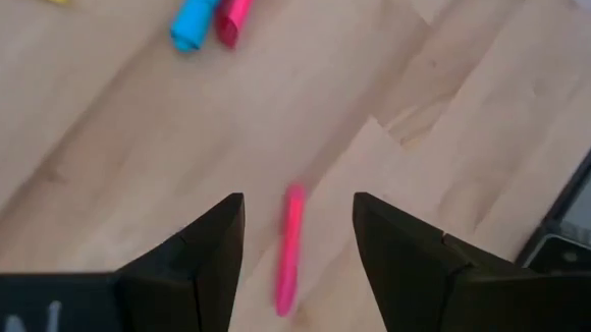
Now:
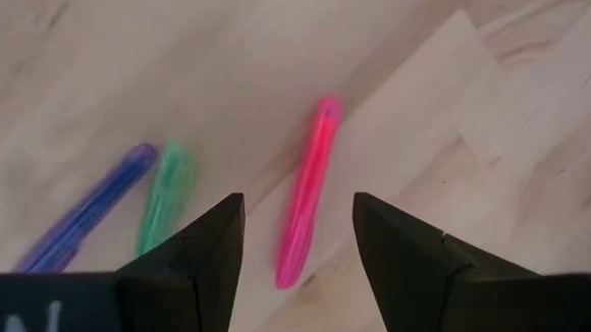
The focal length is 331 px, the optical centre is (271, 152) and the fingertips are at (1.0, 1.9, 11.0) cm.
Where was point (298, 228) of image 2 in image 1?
[287, 273]
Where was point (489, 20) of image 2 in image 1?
[390, 120]
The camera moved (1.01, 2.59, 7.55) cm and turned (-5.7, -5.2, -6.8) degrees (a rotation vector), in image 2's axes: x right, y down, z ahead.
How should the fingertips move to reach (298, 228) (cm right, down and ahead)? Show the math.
Match in image 1: (287, 273)
Lens distortion: small, but the parallax is too slight for a reliable depth
Estimated depth: about 14.6 cm
Right of the camera = (x - centre x) * depth / focal length = (298 - 271) * 14.6 / 331 = 1.2 cm
Down from the camera = (y - centre y) * depth / focal length = (228 - 152) * 14.6 / 331 = 3.4 cm
Offset = (right, down, depth) - fingertips = (1.2, 3.4, 14.6) - (1.0, 1.9, 11.0) = (0.2, 1.5, 3.6) cm
Between the fingers? no
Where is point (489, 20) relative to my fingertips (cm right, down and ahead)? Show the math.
Match in image 1: (390, 120)
Lens distortion: small
Corrected for the turn = (390, 120) rotated by (5.7, 5.2, 6.8) degrees = (432, 101)
Shift in y = 101 - 20 = 81 px
Pixels from centre = 101 - 152 = -51 px
Depth = (focal length * move down - pixels from centre * move ahead) / shift = (331 * 2.59 - (-51) * 7.55) / 81 = (857.29 - (-385.05)) / 81 = 1242.34 / 81 = 15.3 cm
Right of the camera: about 10.2 cm
Down from the camera: about -6.2 cm
Offset = (right, down, depth) - fingertips = (10.2, -6.2, 15.3) - (1.0, 1.9, 11.0) = (9.2, -8.1, 4.3) cm
Between the fingers? no
